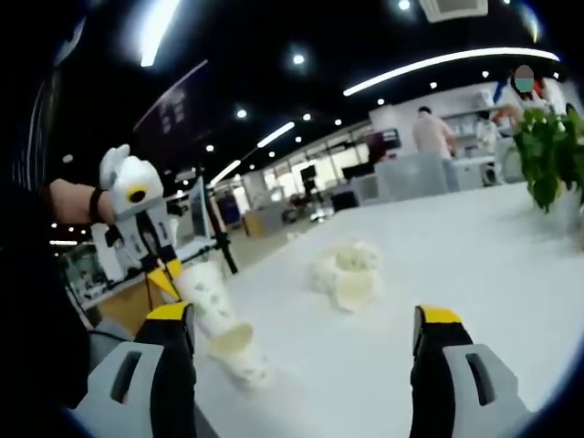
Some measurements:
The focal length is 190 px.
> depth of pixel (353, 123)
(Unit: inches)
about 197.4 inches
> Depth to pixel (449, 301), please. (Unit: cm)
about 22.6 centimeters
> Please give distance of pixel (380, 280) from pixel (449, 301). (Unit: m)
about 0.163 meters
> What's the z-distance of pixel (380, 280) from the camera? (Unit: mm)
about 373 millimeters
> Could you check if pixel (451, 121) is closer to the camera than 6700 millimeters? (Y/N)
Y
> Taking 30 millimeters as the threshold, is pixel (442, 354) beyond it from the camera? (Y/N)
Y
